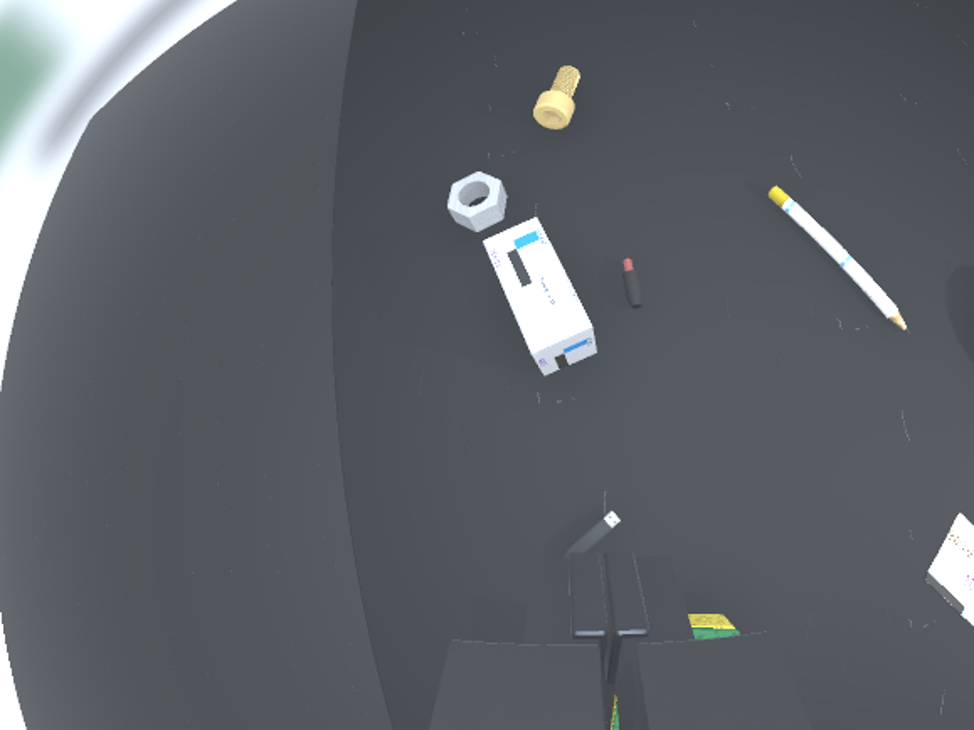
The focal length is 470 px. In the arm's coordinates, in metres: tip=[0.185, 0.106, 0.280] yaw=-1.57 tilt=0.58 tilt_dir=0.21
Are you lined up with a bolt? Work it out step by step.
Bolt: pixel (557, 100)
Going straight down, the gripper lands at: (613, 532)
Error right in the image ≈ -0.030 m
Error up in the image ≈ 0.319 m
Image right, in the arm's axes = (cos(yaw), sin(yaw)) = (cos(-1.57), sin(-1.57)) = (0.001, -1.000)
Image up, in the arm's axes = (-sin(yaw), cos(yaw)) = (1.000, 0.001)
Move = error right · image right + error up · image up = -0.030 · (0.001, -1.000) + 0.319 · (1.000, 0.001) = (0.319, 0.030) m
New position = tip + move = (0.185, 0.106) + (0.319, 0.030) = (0.504, 0.136) m
Distance to move = √(0.319² + 0.030²) = 0.320 m
Lined up (within 0.02 m)? 0.320 ≥ 0.02, so no
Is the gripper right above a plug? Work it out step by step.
Plug: pixel (594, 534)
Going straight down, the gripper lands at: (613, 532)
Error right in the image ≈ -0.011 m
Error up in the image ≈ 0.000 m
Image right, in the arm's axes = (cos(yaw), sin(yaw)) = (cos(-1.57), sin(-1.57)) = (0.001, -1.000)
Image up, in the arm's axes = (-sin(yaw), cos(yaw)) = (1.000, 0.001)
Move = error right · image right + error up · image up = -0.011 · (0.001, -1.000) + 0.000 · (1.000, 0.001) = (0.000, 0.011) m
New position = tip + move = (0.185, 0.106) + (0.000, 0.011) = (0.185, 0.117) m
Distance to move = √(0.000² + 0.011²) = 0.011 m
Lined up (within 0.02 m)? 0.011 < 0.02, so yes
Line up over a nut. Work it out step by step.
Nut: pixel (473, 192)
Going straight down, the gripper lands at: (613, 532)
Error right in the image ≈ -0.099 m
Error up in the image ≈ 0.246 m
Image right, in the arm's axes = (cos(yaw), sin(yaw)) = (cos(-1.57), sin(-1.57)) = (0.001, -1.000)
Image up, in the arm's axes = (-sin(yaw), cos(yaw)) = (1.000, 0.001)
Move = error right · image right + error up · image up = -0.099 · (0.001, -1.000) + 0.246 · (1.000, 0.001) = (0.246, 0.099) m
New position = tip + move = (0.185, 0.106) + (0.246, 0.099) = (0.431, 0.205) m
Distance to move = √(0.246² + 0.099²) = 0.265 m
Lined up to begin with (within 0.02 m)? 0.265 ≥ 0.02, so no
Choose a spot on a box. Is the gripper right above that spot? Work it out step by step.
Box: pixel (540, 296)
Going straight down, the gripper lands at: (613, 532)
Error right in the image ≈ -0.038 m
Error up in the image ≈ 0.132 m
Image right, in the arm's axes = (cos(yaw), sin(yaw)) = (cos(-1.57), sin(-1.57)) = (0.001, -1.000)
Image up, in the arm's axes = (-sin(yaw), cos(yaw)) = (1.000, 0.001)
Move = error right · image right + error up · image up = -0.038 · (0.001, -1.000) + 0.132 · (1.000, 0.001) = (0.132, 0.038) m
New position = tip + move = (0.185, 0.106) + (0.132, 0.038) = (0.317, 0.144) m
Distance to move = √(0.132² + 0.038²) = 0.137 m
Lined up (within 0.02 m)? 0.137 ≥ 0.02, so no
